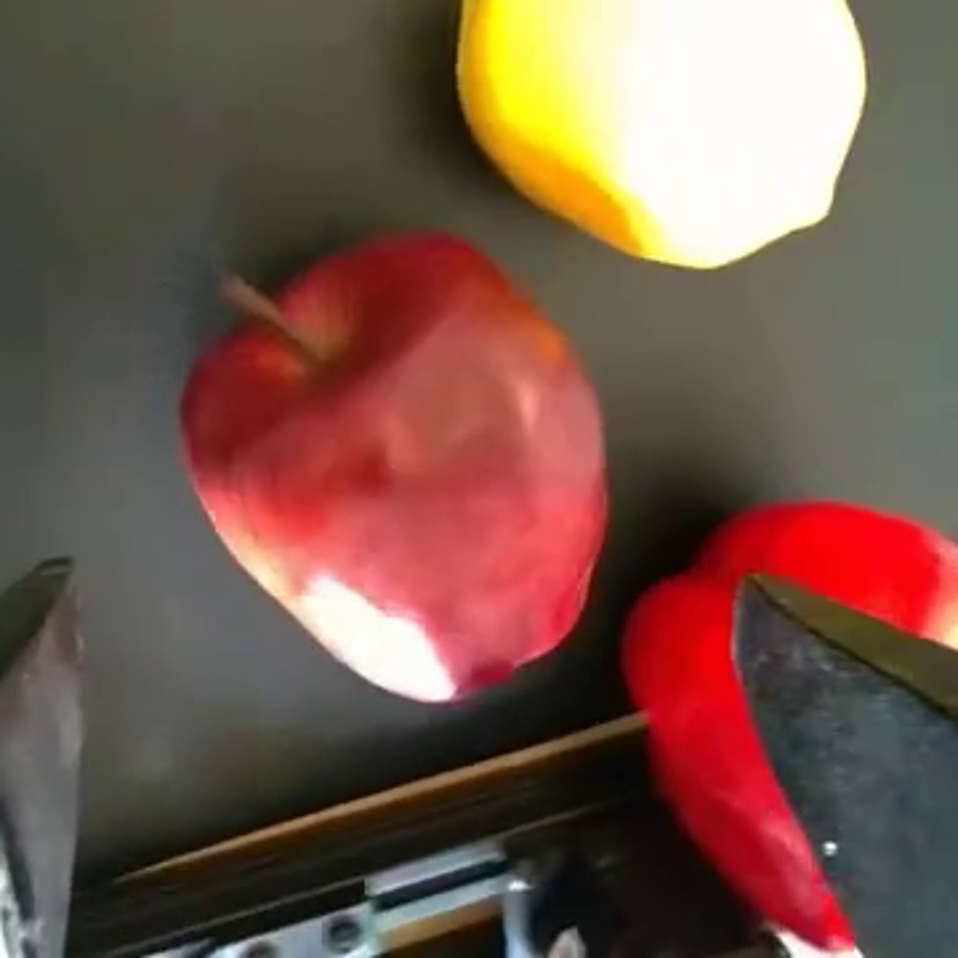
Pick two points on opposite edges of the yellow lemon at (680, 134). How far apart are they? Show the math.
Real size ≈ 5.8 cm
Opposite edges: (472, 134), (852, 134)
Size in the image = 852 - 472 = 380 px
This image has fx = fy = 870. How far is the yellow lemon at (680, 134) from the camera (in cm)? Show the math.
Depth = focal length × real size / size in the image = 870 × 5.8 / 380 = 13.3 cm
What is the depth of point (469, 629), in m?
0.13
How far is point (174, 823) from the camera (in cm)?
19.5
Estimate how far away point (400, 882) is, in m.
0.19
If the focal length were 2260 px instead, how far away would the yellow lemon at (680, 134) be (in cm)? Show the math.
Depth = focal length × real size / size in the image = 2260 × 5.8 / 380 = 34.5 cm
